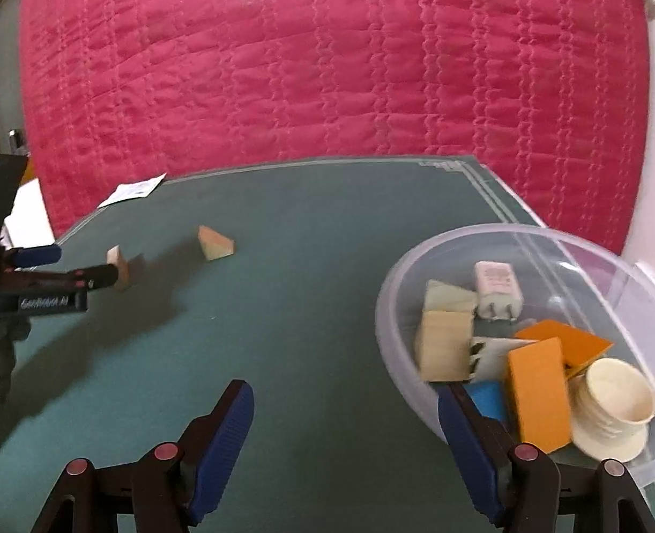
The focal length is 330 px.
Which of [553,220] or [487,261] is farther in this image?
[553,220]

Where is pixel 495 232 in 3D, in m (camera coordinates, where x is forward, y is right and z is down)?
(0.245, 0.136, -0.030)

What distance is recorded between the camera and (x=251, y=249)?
1.076 ft

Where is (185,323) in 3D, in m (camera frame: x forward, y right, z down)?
(0.240, -0.111, 0.042)

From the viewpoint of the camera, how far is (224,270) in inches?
11.80

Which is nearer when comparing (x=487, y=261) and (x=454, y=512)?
(x=454, y=512)

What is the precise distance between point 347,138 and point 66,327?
56.7 centimetres

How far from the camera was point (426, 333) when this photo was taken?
0.173 m

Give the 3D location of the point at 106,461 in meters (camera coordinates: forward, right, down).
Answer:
(0.137, -0.133, 0.110)

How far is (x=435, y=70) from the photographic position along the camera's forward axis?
529 mm

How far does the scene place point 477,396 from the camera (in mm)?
132

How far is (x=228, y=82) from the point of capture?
1.915 feet

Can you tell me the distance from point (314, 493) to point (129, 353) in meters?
0.175

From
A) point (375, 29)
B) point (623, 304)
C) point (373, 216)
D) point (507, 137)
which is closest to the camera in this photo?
point (623, 304)

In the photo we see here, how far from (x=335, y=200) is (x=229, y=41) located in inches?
17.60

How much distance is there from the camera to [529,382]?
126 mm

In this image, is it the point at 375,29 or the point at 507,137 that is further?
the point at 507,137

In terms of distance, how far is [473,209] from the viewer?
1.196 feet

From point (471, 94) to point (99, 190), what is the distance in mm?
904

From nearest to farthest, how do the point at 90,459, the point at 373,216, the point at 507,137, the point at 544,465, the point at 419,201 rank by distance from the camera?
the point at 544,465 < the point at 90,459 < the point at 373,216 < the point at 419,201 < the point at 507,137

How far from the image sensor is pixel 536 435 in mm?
119

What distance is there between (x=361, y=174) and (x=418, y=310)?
1.131 feet

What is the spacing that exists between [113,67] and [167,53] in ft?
0.542
